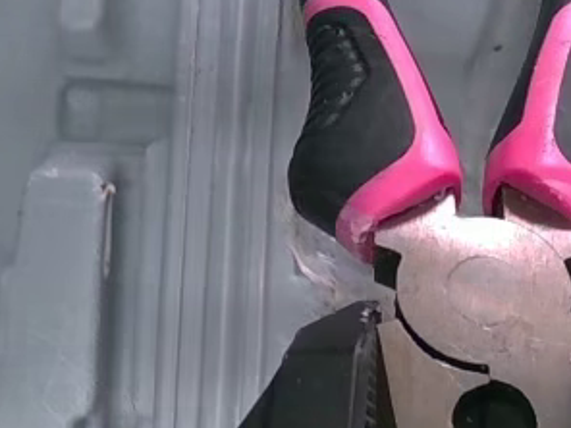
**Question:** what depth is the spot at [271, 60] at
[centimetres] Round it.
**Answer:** The camera is 15 centimetres from the spot at [271, 60].

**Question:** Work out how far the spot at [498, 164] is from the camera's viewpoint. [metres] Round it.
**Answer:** I'd say 0.09 metres.

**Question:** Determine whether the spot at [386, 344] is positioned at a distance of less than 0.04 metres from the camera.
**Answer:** No.

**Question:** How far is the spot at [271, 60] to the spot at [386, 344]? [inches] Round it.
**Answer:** That's roughly 3 inches.

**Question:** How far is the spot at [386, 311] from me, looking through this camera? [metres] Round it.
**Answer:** The camera is 0.09 metres from the spot at [386, 311].

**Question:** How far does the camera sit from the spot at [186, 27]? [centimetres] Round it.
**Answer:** Its depth is about 15 centimetres.

